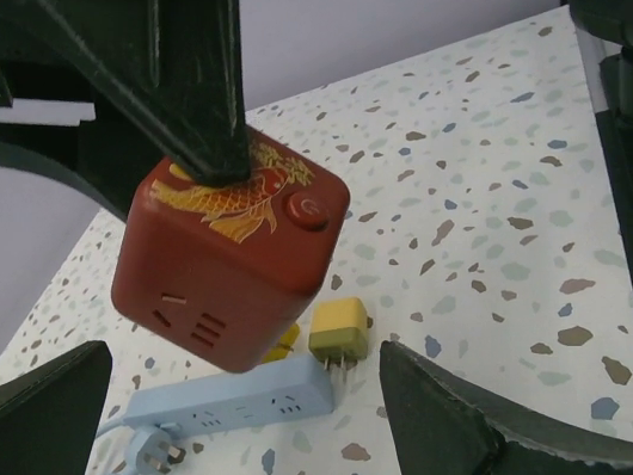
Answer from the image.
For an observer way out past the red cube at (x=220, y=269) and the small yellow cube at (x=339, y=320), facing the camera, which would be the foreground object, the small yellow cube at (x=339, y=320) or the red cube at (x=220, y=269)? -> the small yellow cube
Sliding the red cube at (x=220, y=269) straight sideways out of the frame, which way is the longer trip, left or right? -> right
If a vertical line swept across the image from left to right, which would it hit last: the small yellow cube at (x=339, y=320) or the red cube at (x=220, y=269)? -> the small yellow cube
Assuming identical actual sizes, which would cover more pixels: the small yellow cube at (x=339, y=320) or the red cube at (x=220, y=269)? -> the red cube
